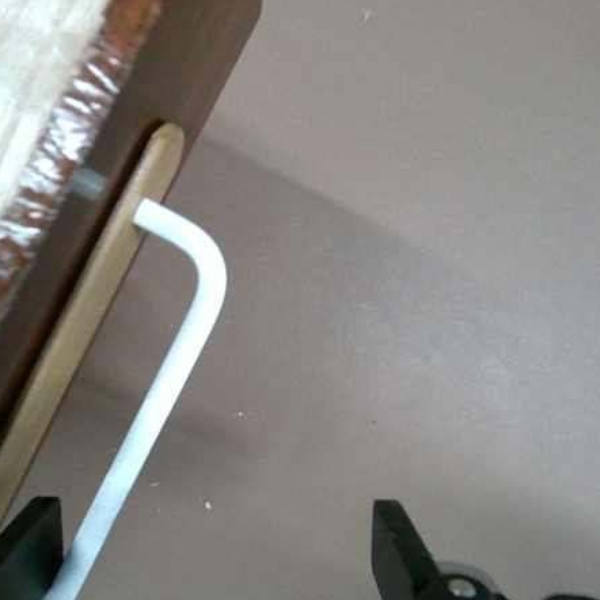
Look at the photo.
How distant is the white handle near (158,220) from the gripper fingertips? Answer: 4 in
